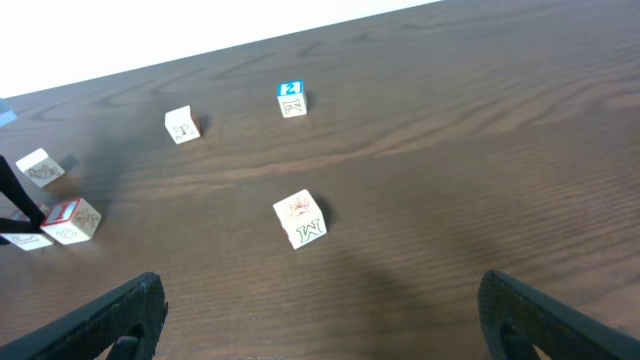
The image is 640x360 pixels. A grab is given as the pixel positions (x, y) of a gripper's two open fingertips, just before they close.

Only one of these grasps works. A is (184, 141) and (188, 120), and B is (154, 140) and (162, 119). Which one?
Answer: A

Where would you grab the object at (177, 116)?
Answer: [[161, 132], [213, 120]]

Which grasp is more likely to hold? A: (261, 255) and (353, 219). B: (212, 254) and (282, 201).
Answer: A

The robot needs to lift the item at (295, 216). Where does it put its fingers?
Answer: [[272, 239], [329, 210]]

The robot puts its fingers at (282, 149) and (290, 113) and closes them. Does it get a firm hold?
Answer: No

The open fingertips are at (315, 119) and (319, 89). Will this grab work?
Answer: No

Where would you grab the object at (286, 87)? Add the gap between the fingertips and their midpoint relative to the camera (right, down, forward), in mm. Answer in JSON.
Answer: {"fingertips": [[274, 108], [315, 102]], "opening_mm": 50, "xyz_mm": [-27, -88, 390]}

